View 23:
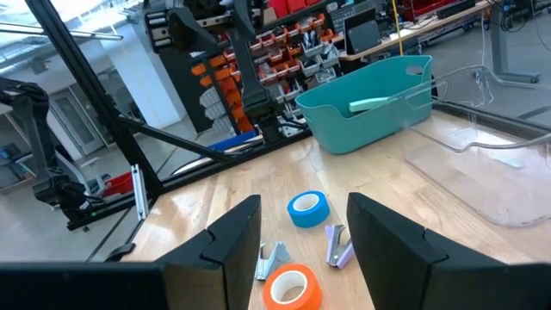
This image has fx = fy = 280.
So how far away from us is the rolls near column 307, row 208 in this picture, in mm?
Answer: ~455 mm.
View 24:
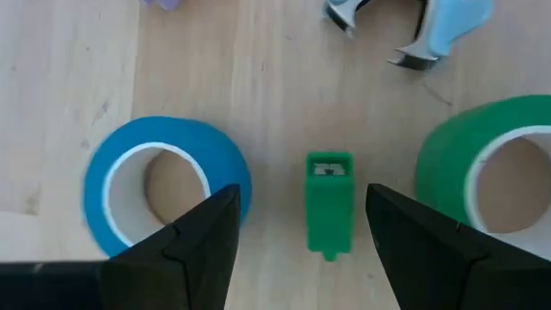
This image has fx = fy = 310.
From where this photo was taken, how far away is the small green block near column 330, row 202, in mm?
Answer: ~105 mm.
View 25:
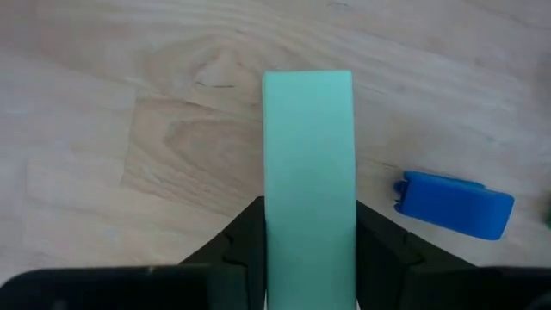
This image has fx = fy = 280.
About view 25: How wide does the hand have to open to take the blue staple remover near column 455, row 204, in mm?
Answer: ~20 mm.
